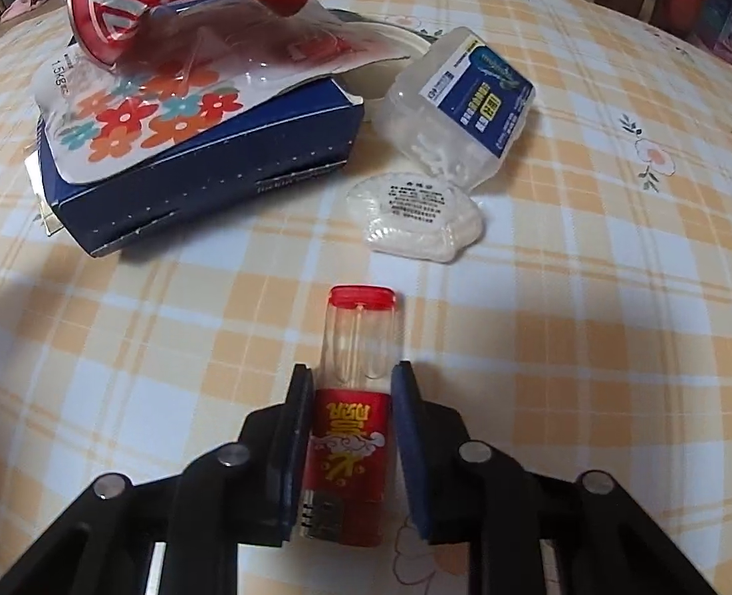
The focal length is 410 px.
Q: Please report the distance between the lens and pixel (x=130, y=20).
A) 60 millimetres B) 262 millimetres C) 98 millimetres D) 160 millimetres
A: C) 98 millimetres
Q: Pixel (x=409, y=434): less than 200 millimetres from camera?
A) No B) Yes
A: B) Yes
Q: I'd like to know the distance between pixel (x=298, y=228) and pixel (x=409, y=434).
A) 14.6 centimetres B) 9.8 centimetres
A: B) 9.8 centimetres
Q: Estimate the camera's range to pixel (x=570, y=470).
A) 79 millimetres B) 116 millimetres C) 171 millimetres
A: B) 116 millimetres
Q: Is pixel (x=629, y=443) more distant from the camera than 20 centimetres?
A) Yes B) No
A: B) No
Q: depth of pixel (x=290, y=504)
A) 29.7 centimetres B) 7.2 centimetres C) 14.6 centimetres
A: B) 7.2 centimetres
